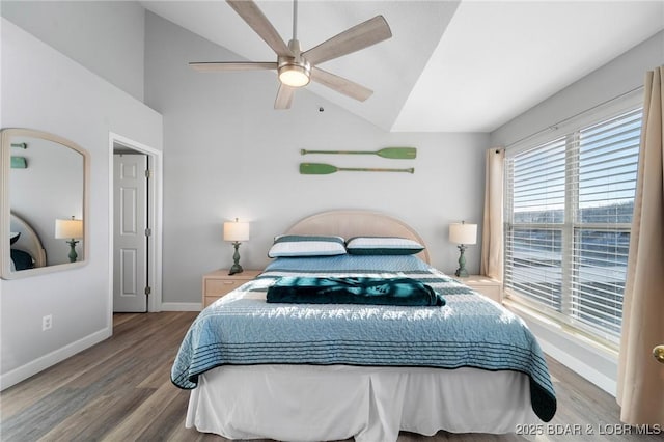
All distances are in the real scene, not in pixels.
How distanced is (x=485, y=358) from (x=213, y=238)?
3.12 meters

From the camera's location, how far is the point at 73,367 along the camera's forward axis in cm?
223

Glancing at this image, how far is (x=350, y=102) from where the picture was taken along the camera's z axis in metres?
3.32

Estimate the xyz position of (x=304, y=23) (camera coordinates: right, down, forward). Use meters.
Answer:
(-0.22, -1.57, 2.33)

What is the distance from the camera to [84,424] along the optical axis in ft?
5.30

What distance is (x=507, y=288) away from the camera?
3266mm

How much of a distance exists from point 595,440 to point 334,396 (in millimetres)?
1394

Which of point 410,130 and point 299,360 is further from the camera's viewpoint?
point 410,130

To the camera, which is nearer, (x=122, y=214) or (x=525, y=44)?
(x=525, y=44)

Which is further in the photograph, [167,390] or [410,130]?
[410,130]

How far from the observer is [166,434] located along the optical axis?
154 centimetres

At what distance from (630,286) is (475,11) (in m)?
1.78

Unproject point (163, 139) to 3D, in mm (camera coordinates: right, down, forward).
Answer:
(-2058, -994, 3570)

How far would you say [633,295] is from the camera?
1.63 meters

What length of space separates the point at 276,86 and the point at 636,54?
318cm

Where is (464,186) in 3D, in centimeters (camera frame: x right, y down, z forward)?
(162, -43, 358)

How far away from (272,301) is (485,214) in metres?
2.81

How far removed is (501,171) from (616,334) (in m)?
1.87

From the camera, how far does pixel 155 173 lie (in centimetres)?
349

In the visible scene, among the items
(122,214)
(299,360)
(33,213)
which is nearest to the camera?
(299,360)

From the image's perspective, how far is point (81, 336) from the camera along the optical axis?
253cm

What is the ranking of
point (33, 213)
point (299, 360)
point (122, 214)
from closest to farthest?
point (299, 360), point (33, 213), point (122, 214)

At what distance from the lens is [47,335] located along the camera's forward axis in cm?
223
